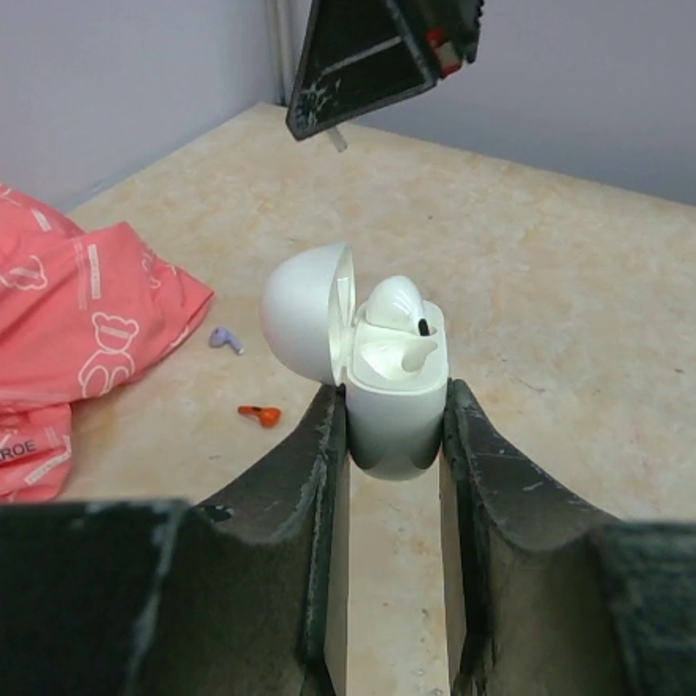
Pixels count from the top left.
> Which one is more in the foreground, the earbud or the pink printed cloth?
Closer: the earbud
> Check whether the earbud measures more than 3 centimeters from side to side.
no
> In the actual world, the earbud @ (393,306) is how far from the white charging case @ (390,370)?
It comes to 2 centimeters.
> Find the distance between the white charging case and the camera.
Around 12 centimeters.
